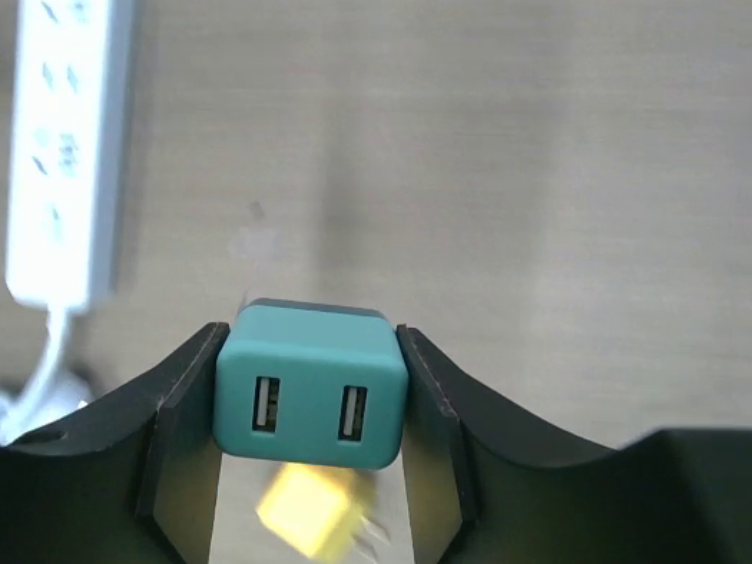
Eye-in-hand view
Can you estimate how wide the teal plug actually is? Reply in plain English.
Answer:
The true width of the teal plug is 3.9 cm.
